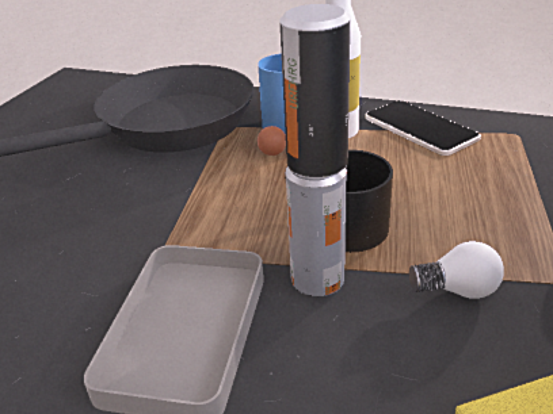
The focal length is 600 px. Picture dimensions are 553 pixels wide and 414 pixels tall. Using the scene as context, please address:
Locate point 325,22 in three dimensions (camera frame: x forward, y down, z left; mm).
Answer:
(431, -133, -35)

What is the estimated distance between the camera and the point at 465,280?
0.54m

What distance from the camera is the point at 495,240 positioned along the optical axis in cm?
64.0

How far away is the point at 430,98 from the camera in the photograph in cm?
281.0

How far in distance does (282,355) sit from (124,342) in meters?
0.15

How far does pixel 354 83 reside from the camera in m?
0.80

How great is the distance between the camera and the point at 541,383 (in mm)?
458

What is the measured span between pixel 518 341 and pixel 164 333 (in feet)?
1.03

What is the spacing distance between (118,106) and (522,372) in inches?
27.30

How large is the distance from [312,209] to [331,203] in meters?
0.02

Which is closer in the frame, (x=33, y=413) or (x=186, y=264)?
(x=33, y=413)

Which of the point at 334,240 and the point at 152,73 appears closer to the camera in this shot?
the point at 334,240

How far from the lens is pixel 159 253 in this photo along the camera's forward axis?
2.037ft

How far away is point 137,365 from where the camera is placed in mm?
519

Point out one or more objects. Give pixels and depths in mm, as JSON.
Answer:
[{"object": "ball", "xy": [271, 141], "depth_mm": 787}, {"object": "bulb", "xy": [461, 271], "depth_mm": 543}, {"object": "pan", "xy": [153, 111], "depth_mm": 943}, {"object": "can", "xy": [316, 233], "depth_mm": 533}]

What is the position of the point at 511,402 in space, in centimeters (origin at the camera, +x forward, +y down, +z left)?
(44.6, 14.5, -17.3)

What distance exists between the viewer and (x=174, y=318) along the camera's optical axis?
0.56 metres
